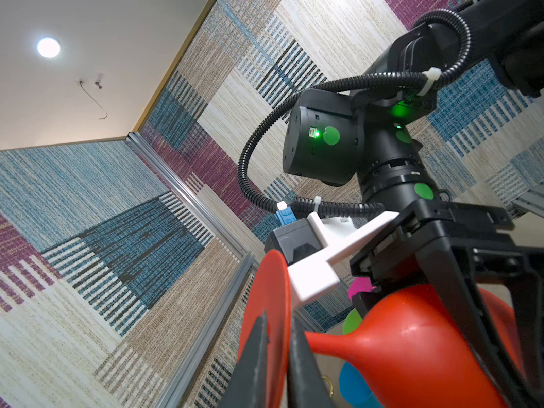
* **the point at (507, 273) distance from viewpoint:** 12.3 centimetres
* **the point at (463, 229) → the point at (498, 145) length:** 69.3 centimetres
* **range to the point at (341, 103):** 19.7 centimetres
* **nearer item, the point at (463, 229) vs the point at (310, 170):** the point at (463, 229)
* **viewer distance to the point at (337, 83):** 19.6 centimetres
